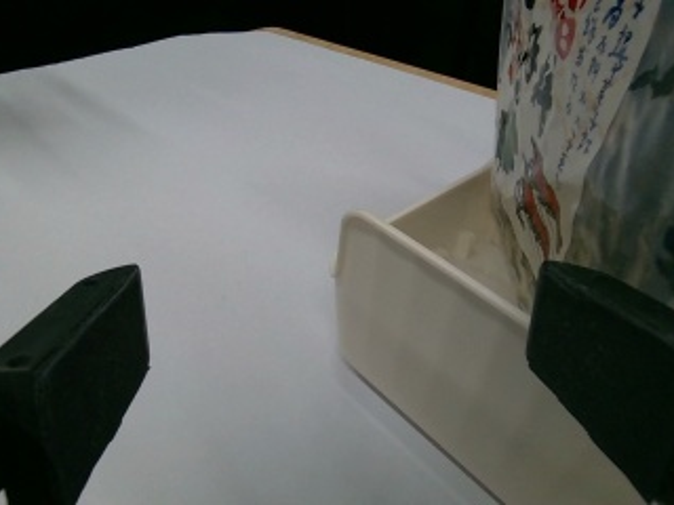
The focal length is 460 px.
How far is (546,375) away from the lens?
0.092m

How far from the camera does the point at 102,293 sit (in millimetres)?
77

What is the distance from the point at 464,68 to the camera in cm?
162.0

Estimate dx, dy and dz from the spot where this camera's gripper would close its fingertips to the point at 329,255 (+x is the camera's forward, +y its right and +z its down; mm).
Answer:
(165, -4, -5)

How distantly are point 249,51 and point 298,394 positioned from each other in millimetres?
513

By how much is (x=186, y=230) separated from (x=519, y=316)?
23.0cm

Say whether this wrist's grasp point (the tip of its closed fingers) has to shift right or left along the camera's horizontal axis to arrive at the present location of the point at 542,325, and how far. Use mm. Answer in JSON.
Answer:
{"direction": "right", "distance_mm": 41}

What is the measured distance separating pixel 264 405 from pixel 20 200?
249mm

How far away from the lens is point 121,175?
0.341 metres

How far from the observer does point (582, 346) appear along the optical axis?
84 mm

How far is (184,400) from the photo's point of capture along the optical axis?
19.6 centimetres

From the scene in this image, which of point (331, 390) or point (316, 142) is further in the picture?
point (316, 142)

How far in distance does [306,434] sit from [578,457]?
10.3 cm

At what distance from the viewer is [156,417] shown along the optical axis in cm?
18.9

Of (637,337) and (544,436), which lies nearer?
(637,337)

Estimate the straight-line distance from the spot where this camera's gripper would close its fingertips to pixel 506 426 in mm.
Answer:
83

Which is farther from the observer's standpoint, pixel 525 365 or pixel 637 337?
pixel 525 365

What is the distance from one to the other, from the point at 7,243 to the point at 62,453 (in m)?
0.276

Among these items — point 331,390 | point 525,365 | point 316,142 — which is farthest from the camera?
point 316,142

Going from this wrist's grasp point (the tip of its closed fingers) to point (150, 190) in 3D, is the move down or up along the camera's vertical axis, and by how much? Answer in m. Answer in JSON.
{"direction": "up", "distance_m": 0.052}

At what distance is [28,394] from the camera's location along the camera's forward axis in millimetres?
56

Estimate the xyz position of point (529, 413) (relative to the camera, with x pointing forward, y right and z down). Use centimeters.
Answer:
(13.7, 5.5, 4.7)

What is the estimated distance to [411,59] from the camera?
167.2 cm

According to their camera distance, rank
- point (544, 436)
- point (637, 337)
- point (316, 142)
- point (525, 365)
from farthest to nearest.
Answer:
point (316, 142) → point (544, 436) → point (525, 365) → point (637, 337)

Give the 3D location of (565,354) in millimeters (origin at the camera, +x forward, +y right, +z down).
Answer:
(87, 41, 19)

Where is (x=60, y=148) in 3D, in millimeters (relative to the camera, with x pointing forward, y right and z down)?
(371, -238, -90)
